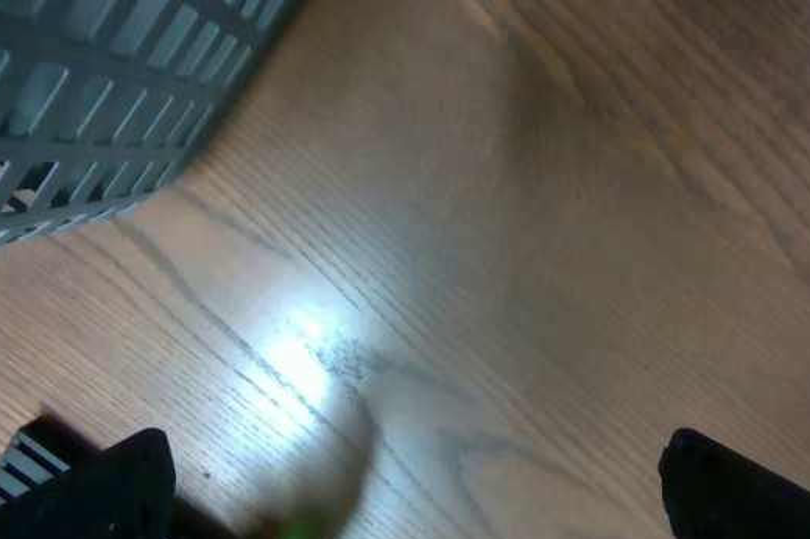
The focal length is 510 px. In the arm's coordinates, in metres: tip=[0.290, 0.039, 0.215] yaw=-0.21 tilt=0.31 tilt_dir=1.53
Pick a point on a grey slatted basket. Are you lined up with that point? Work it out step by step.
Grey slatted basket: at (73, 92)
Spot straight below the gripper: (429, 281)
Error right in the picture: about -0.117 m
Error up in the picture: about 0.083 m
Picture right, in the arm's axes = (cos(yaw), sin(yaw)) = (cos(-0.21), sin(-0.21)) = (0.978, -0.208)
Picture up, in the arm's axes = (-sin(yaw), cos(yaw)) = (0.208, 0.978)
Move = error right * picture right + error up * picture up = -0.117 * (0.978, -0.208) + 0.083 * (0.208, 0.978) = (-0.097, 0.106) m
New position = tip + move = (0.290, 0.039) + (-0.097, 0.106) = (0.193, 0.145) m
Distance to move = sqrt((-0.097)^2 + 0.106^2) = 0.144 m
Lined up (within 0.02 m)? 0.144 >= 0.02, so no
